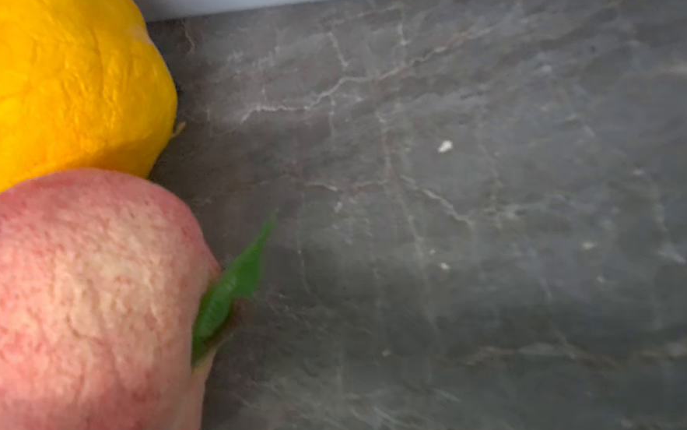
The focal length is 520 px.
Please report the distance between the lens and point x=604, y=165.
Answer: Approximately 0.131 metres
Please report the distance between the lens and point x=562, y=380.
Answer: Approximately 0.120 metres
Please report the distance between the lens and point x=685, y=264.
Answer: Approximately 0.122 metres
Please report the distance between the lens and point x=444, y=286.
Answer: Approximately 0.131 metres
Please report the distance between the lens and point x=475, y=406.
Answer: Approximately 0.122 metres
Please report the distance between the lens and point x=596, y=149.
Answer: Approximately 0.133 metres
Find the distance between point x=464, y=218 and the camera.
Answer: Approximately 0.135 metres
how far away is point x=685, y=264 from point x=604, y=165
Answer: Approximately 0.023 metres
